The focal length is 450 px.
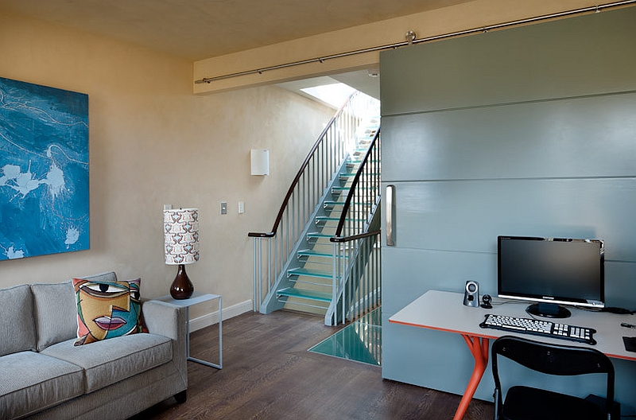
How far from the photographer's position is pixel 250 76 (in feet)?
13.0

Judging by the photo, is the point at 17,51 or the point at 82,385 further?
the point at 17,51

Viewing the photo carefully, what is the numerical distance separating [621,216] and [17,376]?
3303mm

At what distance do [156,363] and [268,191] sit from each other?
9.53 feet

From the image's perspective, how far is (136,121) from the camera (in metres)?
3.81

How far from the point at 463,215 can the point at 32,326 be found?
279 cm

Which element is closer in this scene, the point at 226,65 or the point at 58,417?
the point at 58,417

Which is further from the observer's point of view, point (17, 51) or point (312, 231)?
point (312, 231)

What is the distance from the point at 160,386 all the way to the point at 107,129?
2014 mm

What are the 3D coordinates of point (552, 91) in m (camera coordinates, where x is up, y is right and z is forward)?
(0.71, 1.39, 2.69)

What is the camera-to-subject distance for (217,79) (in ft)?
13.7

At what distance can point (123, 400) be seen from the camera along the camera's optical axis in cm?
260

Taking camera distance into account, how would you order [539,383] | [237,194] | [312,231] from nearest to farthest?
[539,383] → [237,194] → [312,231]

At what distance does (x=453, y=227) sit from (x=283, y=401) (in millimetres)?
1611

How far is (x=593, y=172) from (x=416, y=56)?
1.33 m

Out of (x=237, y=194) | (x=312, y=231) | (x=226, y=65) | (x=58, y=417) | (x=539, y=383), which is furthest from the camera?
(x=312, y=231)

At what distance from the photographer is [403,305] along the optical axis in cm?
324

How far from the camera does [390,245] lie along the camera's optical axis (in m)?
3.25

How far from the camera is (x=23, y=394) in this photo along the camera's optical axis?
2.15 m

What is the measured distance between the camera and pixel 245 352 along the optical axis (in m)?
3.86

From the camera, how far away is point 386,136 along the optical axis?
3.23 m

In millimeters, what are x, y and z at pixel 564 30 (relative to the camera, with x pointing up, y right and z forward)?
(1045, 1435, 2633)

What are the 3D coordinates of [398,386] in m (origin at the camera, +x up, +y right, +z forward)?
(-1.25, 0.57, 3.19)
